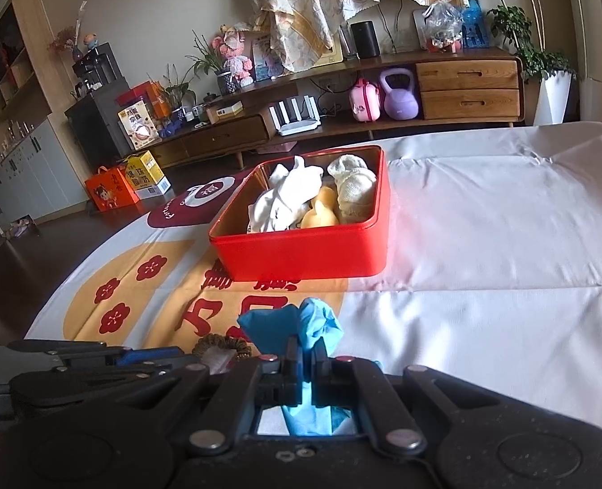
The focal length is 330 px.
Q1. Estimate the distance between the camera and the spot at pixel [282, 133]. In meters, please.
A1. Approximately 1.84m.

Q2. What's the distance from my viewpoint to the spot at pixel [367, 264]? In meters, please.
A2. The depth is 0.31m.

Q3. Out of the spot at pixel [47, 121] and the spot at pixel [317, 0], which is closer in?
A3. The spot at pixel [317, 0] is closer.

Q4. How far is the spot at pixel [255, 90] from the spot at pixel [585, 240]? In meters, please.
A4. Approximately 1.72m.

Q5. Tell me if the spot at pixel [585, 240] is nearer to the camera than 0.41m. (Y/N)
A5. Y.

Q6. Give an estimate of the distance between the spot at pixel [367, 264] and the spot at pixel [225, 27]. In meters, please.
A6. Best guess: 1.98m.

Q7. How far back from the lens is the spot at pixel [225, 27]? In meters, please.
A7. The camera is 1.67m from the spot at pixel [225, 27].

